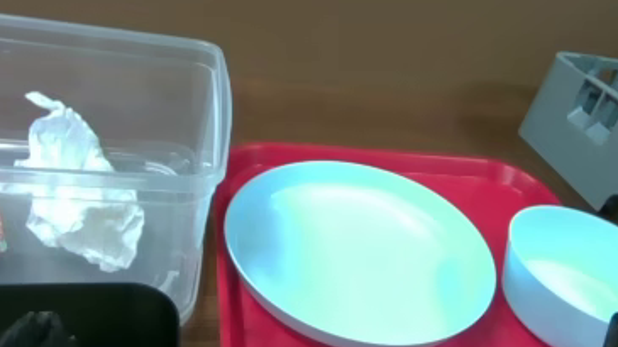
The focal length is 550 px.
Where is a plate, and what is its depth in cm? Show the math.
Pixel: (363, 258)
Edge pixels: (228, 214), (490, 301)
Size in the image = √((490 − 228)² + (301 − 214)²) = 276 px
Physical size ≈ 18.1 cm
Distance = focal length × physical size ÷ size in the image = 550 × 18.1 ÷ 276 = 36.1 cm
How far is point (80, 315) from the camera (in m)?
0.268
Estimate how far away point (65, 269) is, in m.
0.275
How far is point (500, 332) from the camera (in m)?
0.352
